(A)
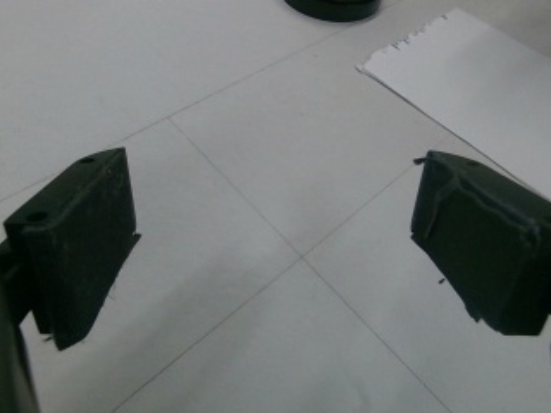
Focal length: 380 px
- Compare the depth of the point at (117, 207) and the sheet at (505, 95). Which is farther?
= sheet at (505, 95)
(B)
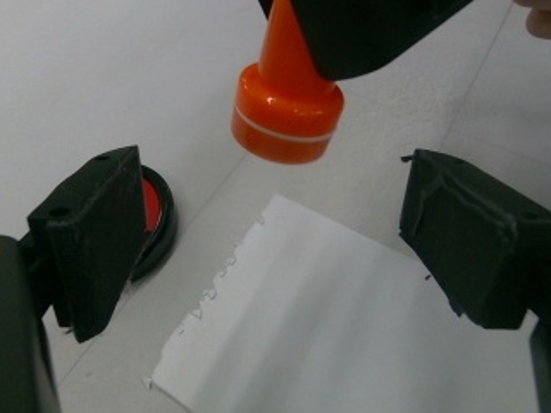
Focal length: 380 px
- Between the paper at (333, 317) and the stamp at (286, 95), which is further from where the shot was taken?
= paper
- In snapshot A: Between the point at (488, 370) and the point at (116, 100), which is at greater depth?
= point at (116, 100)
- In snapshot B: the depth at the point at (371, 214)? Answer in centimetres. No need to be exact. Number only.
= 19
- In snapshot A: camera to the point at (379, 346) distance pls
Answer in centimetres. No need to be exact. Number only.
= 13
